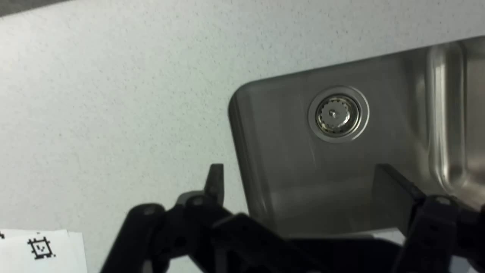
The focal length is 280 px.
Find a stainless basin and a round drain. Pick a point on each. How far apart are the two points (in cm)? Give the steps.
Stainless basin: at (413, 123), depth ≈ 54.4 cm
Round drain: at (339, 106), depth ≈ 55.2 cm
Difference across the image ≈ 14.7 cm
Depth difference = 55.2 - 54.4 = 0.8 cm
Total distance = √(difference across the image² + depth difference²) = √(14.7² + 0.8²) = 14.7 cm
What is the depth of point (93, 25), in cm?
38.7
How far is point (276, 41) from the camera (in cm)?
37.8
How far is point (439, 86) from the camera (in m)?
0.512
